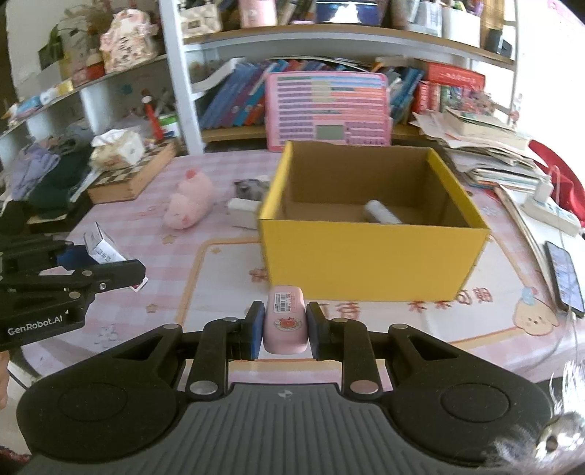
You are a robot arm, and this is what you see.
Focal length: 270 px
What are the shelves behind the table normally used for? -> They are normally used for storing and displaying things such as books.
Estimate the true distance between the point at [227, 85] and the point at [269, 109]. Tell me briefly. -> ~6.5 inches
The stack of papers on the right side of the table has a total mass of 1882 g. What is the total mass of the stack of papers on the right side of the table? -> The stack of papers has a total mass of 1882 g.
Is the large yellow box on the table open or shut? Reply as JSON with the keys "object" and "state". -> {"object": "yellow box", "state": "open"}
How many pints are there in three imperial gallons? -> There are 24 pints in three imperial gallons.
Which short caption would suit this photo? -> A robot gripper reaches over a cluttered table with a box on it.
